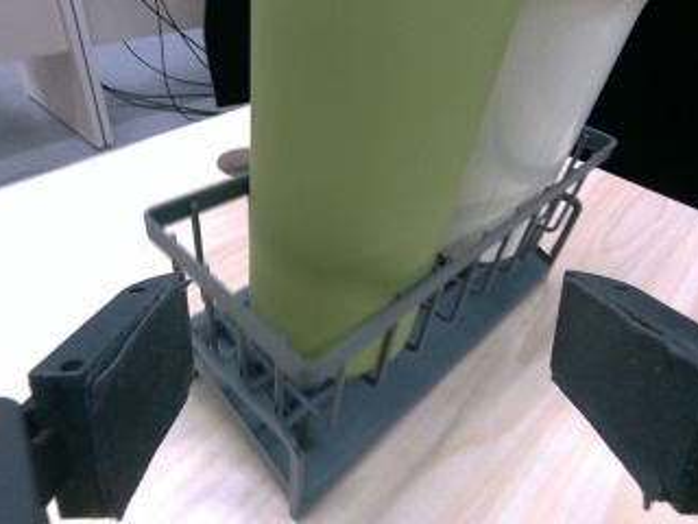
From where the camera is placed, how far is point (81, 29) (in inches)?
52.65

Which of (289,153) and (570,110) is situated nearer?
(289,153)

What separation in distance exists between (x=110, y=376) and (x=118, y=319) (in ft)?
0.04

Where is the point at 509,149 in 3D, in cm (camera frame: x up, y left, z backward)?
(4.6, -6.6, -19.7)

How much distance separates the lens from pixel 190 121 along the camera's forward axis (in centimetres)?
177.3

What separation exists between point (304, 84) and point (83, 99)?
5.469ft

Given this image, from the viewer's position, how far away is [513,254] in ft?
0.84

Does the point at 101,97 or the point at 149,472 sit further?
the point at 101,97

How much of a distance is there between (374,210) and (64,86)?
1785 millimetres

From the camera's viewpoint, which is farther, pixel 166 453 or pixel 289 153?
pixel 166 453

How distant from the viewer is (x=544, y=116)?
0.19m

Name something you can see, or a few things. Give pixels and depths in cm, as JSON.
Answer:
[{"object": "bottle", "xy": [365, 164], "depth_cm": 12.1}]

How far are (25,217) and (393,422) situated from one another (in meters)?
0.28

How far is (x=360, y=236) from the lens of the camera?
0.448 ft

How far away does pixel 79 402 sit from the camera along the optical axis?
62mm

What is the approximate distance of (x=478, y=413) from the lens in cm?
24.4

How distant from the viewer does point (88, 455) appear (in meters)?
0.07

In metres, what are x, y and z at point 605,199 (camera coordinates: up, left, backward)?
(0.054, -0.220, -0.412)
